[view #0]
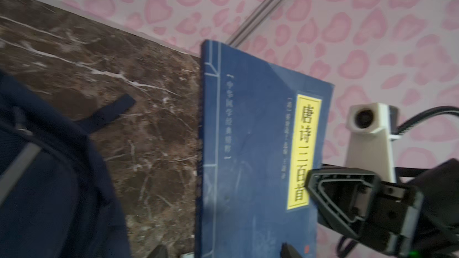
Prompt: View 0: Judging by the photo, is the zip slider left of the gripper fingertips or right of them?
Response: Left

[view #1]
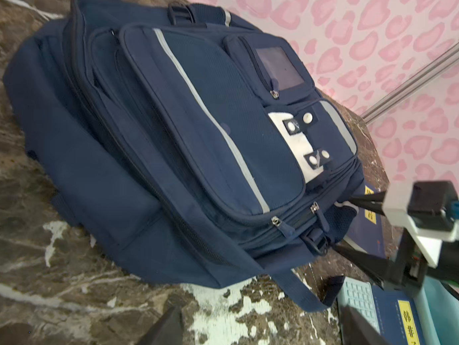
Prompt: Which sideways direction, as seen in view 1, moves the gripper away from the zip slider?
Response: Left

